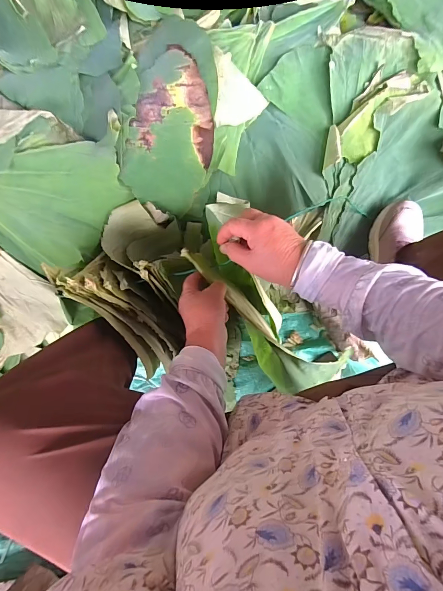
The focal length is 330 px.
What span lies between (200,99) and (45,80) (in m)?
0.312

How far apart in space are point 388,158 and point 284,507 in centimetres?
64.0

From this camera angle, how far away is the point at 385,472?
16.5cm

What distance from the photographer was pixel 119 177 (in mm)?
585

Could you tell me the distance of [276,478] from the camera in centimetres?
21.1

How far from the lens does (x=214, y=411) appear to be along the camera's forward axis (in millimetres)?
329

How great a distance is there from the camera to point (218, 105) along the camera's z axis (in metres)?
0.572

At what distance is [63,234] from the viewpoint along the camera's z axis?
0.589 metres

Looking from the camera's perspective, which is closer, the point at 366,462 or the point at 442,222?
the point at 366,462

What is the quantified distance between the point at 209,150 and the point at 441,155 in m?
0.436

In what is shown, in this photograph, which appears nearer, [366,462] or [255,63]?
[366,462]

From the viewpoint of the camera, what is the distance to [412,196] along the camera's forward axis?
65.8 cm

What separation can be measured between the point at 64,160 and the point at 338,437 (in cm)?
59.9

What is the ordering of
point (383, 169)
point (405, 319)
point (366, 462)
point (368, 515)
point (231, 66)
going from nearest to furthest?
point (368, 515) → point (366, 462) → point (405, 319) → point (231, 66) → point (383, 169)

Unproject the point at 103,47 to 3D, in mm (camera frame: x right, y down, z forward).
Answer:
(-228, -479, 632)

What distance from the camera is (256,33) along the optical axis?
590 millimetres

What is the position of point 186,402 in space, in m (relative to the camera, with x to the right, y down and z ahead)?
(-0.034, 0.104, 0.317)

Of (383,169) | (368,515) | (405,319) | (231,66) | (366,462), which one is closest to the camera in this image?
(368,515)

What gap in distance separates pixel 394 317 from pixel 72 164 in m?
0.562

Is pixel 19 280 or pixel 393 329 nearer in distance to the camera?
pixel 393 329

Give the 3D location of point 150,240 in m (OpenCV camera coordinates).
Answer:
(-0.135, -0.104, 0.618)

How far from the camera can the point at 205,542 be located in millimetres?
185

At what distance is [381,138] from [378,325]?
18.21 inches
